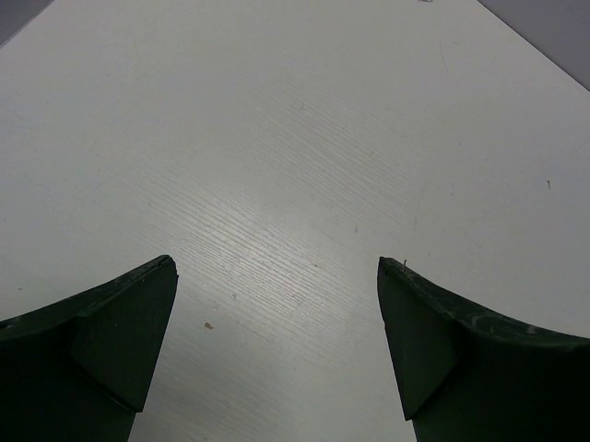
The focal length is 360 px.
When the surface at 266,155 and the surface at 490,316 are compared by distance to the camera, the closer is the surface at 490,316.
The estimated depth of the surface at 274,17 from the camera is 35.6 cm.
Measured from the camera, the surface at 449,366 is 8.3 cm away.
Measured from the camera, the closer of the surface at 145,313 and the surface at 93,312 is the surface at 93,312.
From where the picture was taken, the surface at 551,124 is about 43.5 cm away.
